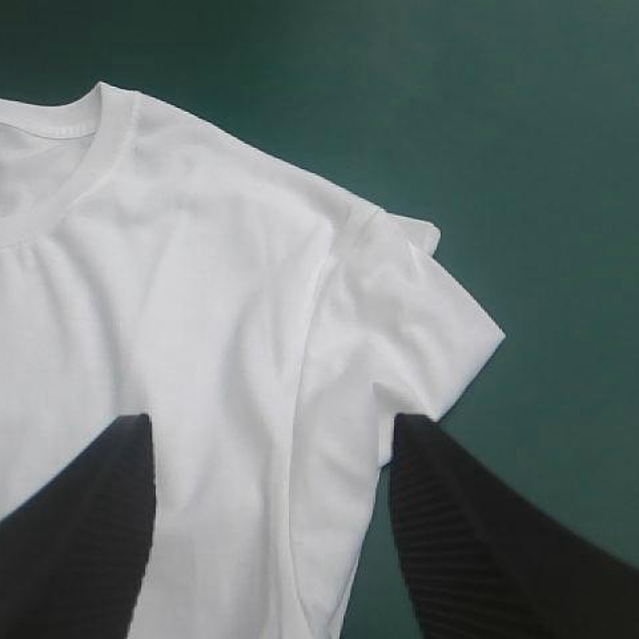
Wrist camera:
<question>Right or left: which way to slide the gripper toward the collar located at 15,172?</question>
<answer>left</answer>
<question>Moving forward 400 mm along where it's aimed, does the hand stay short of the collar located at 15,172? (yes/no)</question>
<answer>no</answer>
